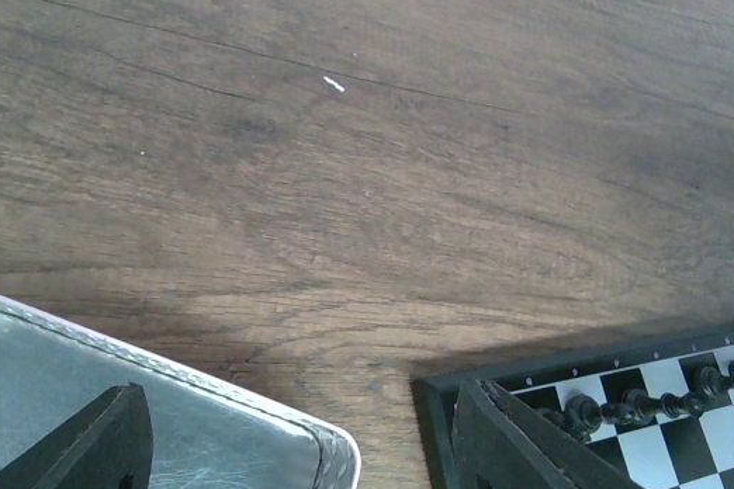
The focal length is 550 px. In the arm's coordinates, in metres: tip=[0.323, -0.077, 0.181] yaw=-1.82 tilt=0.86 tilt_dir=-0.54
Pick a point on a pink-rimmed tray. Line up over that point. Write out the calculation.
Pink-rimmed tray: pixel (214, 461)
Going straight down, the gripper lands at: (188, 429)
Offset right in the image ≈ 0.013 m
Offset up in the image ≈ -0.013 m
Image right, in the arm's axes = (cos(yaw), sin(yaw)) = (cos(-1.82), sin(-1.82)) = (-0.247, -0.969)
Image up, in the arm's axes = (-sin(yaw), cos(yaw)) = (0.969, -0.247)
Move = offset right × image right + offset up × image up = 0.013 × (-0.247, -0.969) + (-0.013) × (0.969, -0.247) = (-0.016, -0.009) m
Goal = tip + move = (0.323, -0.077) + (-0.016, -0.009) = (0.307, -0.086) m
Distance to move = √((-0.016)² + (-0.009)²) = 0.018 m
Lined up before the move (within 0.02 m)? 0.018 < 0.02, so yes
